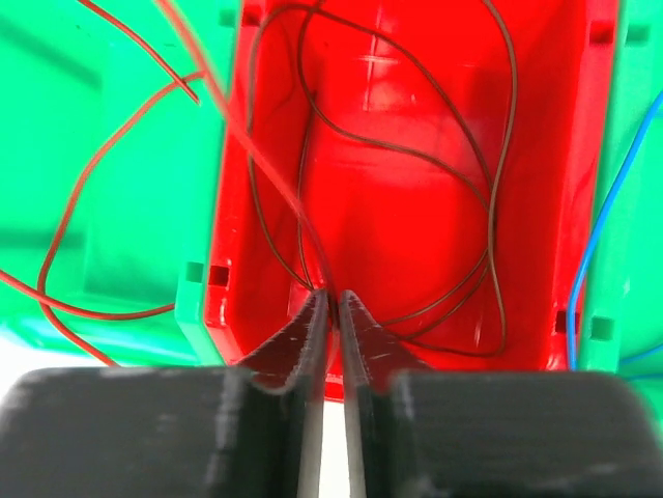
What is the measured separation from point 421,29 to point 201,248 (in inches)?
5.25

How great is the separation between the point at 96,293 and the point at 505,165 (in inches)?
8.87

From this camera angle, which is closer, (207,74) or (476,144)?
(207,74)

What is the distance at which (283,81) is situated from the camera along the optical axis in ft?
0.53

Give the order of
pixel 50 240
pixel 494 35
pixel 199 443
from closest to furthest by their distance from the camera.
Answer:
pixel 199 443 → pixel 494 35 → pixel 50 240

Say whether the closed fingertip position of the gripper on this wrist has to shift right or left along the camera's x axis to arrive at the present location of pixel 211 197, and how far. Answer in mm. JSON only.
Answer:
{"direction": "left", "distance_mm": 41}

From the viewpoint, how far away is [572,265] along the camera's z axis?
12.1cm

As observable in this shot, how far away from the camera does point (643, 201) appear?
7.45 inches

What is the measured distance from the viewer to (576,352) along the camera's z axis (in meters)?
0.12

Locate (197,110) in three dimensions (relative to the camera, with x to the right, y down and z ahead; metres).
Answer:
(-0.076, -0.078, 0.222)

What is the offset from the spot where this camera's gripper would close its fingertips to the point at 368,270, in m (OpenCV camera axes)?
(0.017, -0.008, 0.054)

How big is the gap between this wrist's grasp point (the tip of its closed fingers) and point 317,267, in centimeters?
5.7

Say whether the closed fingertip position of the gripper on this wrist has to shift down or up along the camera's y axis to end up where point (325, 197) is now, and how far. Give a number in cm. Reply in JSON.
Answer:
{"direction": "up", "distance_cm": 4.4}

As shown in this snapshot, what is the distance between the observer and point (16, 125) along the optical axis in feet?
0.57

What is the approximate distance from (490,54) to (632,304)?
0.14 metres

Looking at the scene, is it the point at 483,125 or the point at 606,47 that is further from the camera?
the point at 483,125

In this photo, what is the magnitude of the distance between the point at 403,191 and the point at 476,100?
0.06 meters

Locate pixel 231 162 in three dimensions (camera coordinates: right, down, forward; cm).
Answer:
(-3.5, -3.0, 13.7)

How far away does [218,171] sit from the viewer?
13.8cm

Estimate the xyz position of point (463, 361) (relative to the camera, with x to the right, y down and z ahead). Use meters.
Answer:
(0.060, 0.052, 0.190)

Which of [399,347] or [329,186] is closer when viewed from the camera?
[399,347]

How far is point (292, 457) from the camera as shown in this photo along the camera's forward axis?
0.06m

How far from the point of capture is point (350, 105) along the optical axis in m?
0.20

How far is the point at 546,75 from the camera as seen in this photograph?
0.491ft

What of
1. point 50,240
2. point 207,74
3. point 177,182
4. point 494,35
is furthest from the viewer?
point 177,182

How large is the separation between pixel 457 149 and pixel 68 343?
0.21 m

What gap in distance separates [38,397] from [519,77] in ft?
0.67
